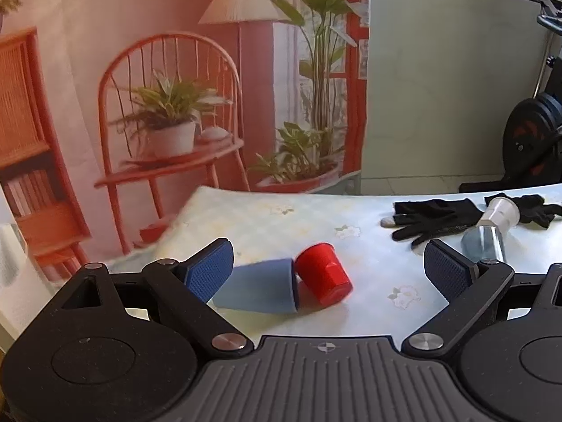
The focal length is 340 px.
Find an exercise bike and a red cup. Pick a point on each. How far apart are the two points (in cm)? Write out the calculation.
Exercise bike: pixel (546, 149), depth ≈ 118.8 cm
Red cup: pixel (319, 268), depth ≈ 41.2 cm
Difference across the image ≈ 94.1 cm
Depth difference = 118.8 - 41.2 = 77.6 cm
Total distance = √(difference across the image² + depth difference²) = √(94.1² + 77.6²) = 122.0 cm
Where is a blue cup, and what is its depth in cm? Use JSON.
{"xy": [260, 287], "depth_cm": 37.7}
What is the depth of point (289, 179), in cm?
116.0
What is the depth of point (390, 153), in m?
1.621
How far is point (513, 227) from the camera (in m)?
0.562
